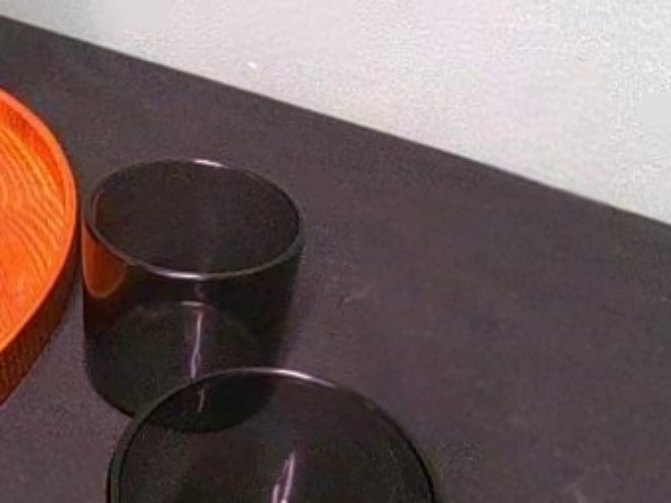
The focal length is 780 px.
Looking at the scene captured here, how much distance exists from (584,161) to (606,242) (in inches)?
2.32

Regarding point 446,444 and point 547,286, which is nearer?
point 446,444

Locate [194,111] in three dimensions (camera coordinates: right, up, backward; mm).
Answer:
(-76, 75, -419)

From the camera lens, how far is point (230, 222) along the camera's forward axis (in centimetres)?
25.8

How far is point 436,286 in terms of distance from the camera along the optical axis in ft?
1.04

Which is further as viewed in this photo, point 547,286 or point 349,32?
point 349,32

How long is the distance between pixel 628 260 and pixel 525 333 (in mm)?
87

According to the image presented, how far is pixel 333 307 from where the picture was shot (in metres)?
0.29

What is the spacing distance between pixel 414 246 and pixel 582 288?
0.231 feet

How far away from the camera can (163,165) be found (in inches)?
9.72

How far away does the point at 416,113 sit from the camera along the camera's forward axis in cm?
43.5

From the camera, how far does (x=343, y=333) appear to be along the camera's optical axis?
28.3 cm

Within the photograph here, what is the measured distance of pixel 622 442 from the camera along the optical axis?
262 mm

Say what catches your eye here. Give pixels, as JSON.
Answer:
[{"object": "glass", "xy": [276, 502]}]

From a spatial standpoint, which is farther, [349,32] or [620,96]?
[349,32]

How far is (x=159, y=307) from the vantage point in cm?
20.4

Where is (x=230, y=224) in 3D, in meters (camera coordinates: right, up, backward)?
(-0.035, 0.009, -0.258)

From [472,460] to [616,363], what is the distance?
0.09 m
